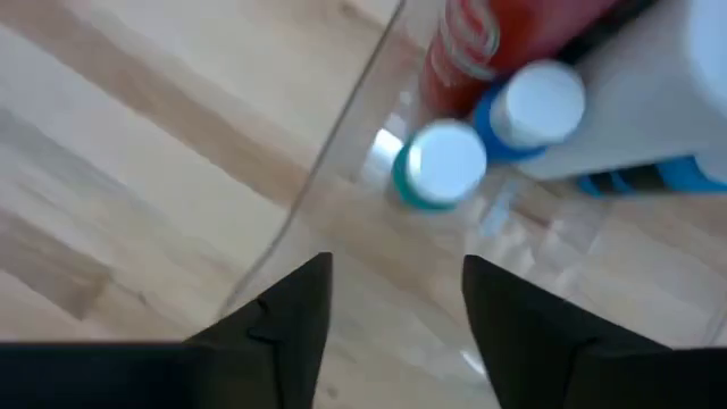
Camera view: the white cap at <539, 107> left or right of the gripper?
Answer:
right
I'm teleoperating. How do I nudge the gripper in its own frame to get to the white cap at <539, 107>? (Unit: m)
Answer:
0.049m to the right, 0.043m up and 0.033m forward
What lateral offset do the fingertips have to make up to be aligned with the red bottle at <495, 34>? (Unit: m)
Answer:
0.034m to the right
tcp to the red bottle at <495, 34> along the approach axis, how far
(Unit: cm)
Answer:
approx. 4.1cm
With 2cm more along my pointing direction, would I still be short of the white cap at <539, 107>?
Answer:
yes
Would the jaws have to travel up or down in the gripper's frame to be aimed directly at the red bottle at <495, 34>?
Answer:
up
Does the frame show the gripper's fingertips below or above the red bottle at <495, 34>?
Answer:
below
